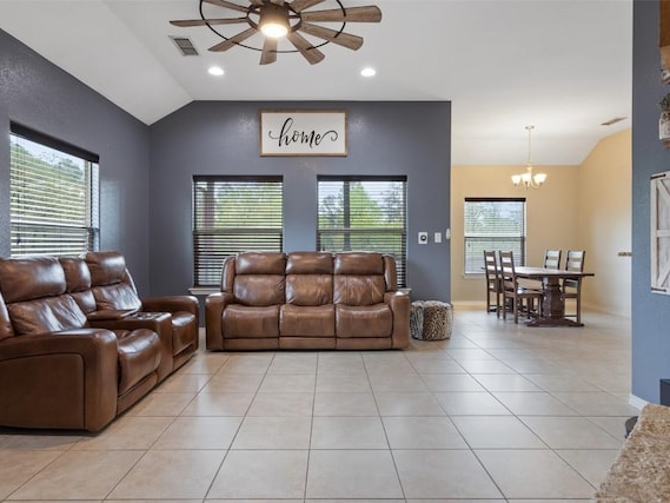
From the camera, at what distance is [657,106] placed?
265 centimetres

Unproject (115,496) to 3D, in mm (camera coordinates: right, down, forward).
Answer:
(-996, 1112, 1810)

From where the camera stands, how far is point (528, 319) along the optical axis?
621 cm

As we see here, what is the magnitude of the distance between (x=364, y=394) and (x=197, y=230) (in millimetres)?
3491

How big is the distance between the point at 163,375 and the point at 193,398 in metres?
0.45

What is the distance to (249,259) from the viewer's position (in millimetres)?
4871

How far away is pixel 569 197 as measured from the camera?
7.90 m

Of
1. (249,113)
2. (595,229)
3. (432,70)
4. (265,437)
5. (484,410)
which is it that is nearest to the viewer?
(265,437)

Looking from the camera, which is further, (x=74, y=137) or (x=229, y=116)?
(x=229, y=116)

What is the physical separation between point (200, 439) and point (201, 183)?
390 centimetres

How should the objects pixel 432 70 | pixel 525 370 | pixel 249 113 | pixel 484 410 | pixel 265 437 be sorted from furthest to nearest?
pixel 249 113 → pixel 432 70 → pixel 525 370 → pixel 484 410 → pixel 265 437

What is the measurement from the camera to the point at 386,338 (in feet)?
14.3

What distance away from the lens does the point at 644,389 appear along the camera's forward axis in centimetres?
282

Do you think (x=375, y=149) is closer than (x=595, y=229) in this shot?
Yes

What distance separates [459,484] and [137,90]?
4802mm

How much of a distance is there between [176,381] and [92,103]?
9.78 ft

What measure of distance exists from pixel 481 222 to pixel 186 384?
636 cm

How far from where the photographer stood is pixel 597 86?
4.92 metres

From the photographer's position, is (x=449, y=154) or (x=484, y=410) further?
(x=449, y=154)

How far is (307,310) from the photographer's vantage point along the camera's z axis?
4411mm

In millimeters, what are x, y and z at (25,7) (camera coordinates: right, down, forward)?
(-2218, -1745, 2834)

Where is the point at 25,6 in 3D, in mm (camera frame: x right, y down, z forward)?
(-2212, -1749, 2827)

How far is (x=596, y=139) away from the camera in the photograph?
7.26 meters
